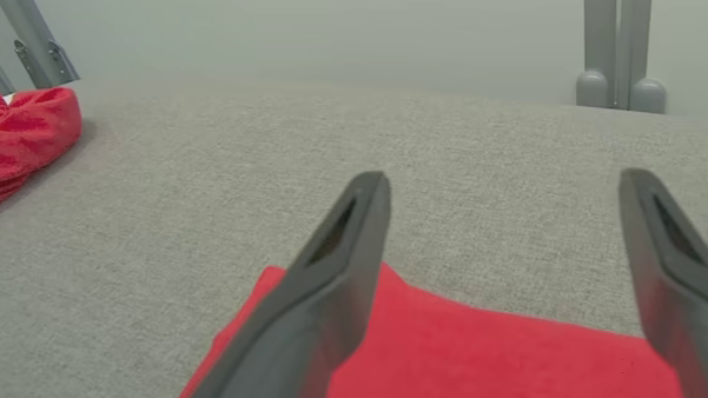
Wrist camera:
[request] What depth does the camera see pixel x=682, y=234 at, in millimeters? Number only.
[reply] 82
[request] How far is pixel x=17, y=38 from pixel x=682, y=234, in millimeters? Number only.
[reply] 1327
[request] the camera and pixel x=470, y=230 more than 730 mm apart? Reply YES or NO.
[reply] NO.
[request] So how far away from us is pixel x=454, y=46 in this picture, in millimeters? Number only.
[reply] 750
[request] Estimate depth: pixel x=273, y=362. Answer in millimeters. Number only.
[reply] 74
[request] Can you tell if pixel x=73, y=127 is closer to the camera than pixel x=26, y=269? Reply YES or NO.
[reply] NO.
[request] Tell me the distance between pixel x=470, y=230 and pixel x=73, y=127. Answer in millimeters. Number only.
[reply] 329
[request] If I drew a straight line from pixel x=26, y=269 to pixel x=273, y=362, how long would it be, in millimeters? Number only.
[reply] 352
